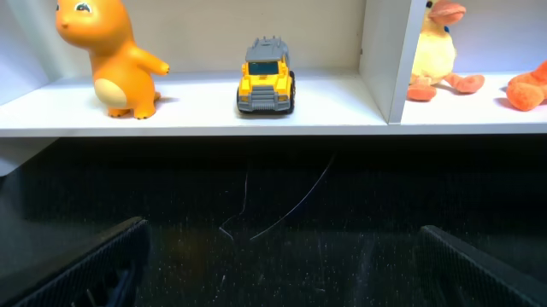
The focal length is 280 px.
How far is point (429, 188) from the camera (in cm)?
33.2
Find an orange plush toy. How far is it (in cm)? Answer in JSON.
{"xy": [526, 89], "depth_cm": 27.8}
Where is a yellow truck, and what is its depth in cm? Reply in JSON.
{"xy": [267, 89], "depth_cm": 28.9}
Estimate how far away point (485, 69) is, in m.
0.412
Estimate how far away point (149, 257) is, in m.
0.275
